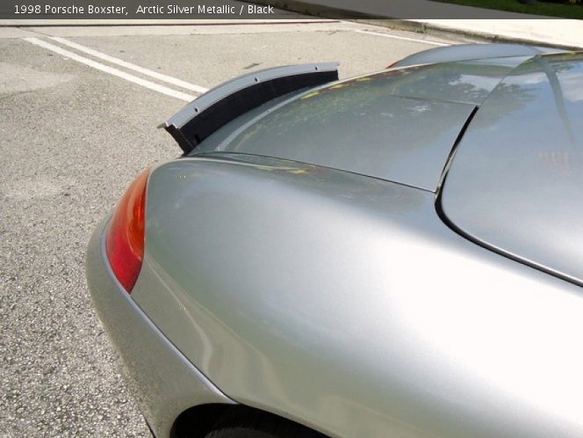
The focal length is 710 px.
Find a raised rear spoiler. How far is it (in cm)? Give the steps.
Position in the image: (243, 99)
Endpoints: (161, 127), (336, 62)
Apparent span = √((336 − 161)² + (127 − 62)²) = 187 px
Real span ≈ 59.6 cm
Distance from the camera = focal length × real span / apparent span = 710 × 59.6 / 187 = 226.3 cm
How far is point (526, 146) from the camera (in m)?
1.641
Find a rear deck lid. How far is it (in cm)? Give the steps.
Position in the image: (373, 120)
Endpoints: (199, 149), (526, 57)
Apparent span = √((526 − 199)² + (149 − 57)²) = 340 px
Real span ≈ 93.0 cm
Distance from the camera = focal length × real span / apparent span = 710 × 93.0 / 340 = 194.2 cm
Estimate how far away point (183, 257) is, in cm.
164.5
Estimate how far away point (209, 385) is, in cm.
160.1
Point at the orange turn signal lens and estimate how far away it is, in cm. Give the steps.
Position in the image: (128, 233)
Endpoints: (122, 286), (141, 172)
Apparent span = √((141 − 122)² + (286 − 172)²) = 116 px
Real span ≈ 29.8 cm
Distance from the camera = focal length × real span / apparent span = 710 × 29.8 / 116 = 182.4 cm
